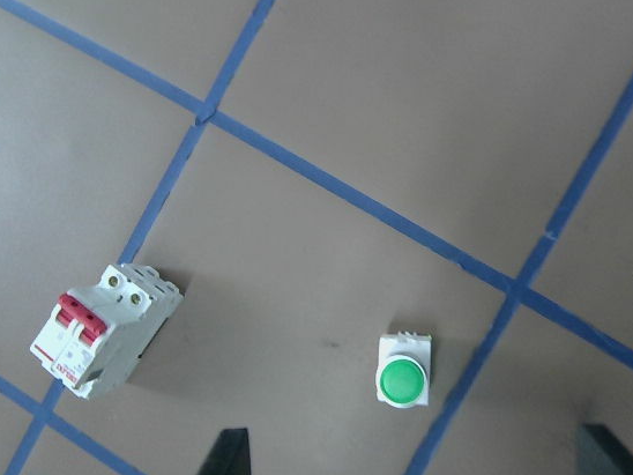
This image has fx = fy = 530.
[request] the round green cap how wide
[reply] 1 inch
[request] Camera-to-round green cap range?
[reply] Roughly 12 inches.
